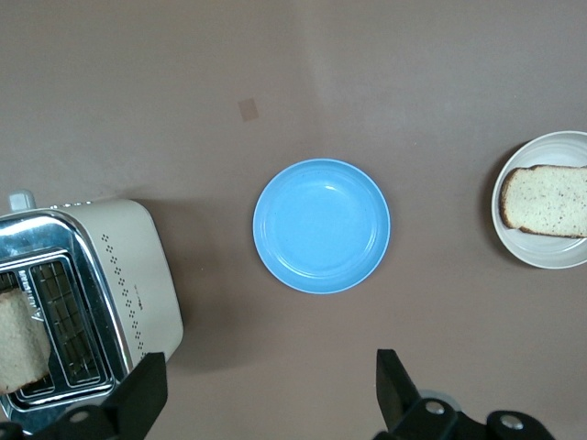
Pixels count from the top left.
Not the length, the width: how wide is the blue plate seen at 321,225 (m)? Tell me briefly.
The real width of the blue plate seen at 321,225 is roughly 0.201 m.

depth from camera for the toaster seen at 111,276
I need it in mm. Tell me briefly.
The toaster seen at 111,276 is at a depth of 387 mm.

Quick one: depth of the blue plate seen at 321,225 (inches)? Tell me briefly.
Along the camera's viewing axis, the blue plate seen at 321,225 is 20.9 in out.

